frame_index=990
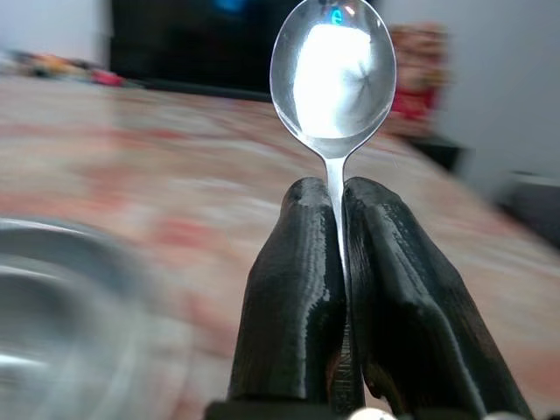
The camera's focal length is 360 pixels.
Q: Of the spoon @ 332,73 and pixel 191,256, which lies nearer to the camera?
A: The spoon @ 332,73.
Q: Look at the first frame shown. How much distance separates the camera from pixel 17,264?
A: Somewhere near 17.9 cm.
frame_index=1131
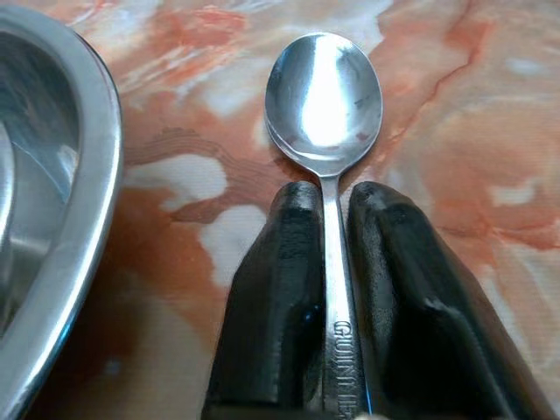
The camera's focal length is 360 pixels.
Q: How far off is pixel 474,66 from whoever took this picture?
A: Around 14.4 cm.
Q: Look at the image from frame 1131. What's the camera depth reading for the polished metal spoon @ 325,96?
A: Depth: 12.9 cm.
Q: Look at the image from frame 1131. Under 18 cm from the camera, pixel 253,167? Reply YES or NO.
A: YES.
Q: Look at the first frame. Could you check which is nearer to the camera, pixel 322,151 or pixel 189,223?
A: Pixel 322,151.
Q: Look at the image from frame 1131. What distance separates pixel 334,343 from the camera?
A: 7.7 cm.
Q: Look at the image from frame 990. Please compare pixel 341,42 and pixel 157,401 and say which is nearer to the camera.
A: Closer: pixel 341,42
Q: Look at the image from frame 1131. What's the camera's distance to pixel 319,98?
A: Approximately 12.9 cm.
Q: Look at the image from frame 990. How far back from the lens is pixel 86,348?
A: Approximately 15.6 cm.
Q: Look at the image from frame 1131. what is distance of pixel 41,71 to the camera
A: Looks like 9.8 cm.
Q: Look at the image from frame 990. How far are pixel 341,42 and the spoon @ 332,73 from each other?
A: Best guess: 1.1 cm.
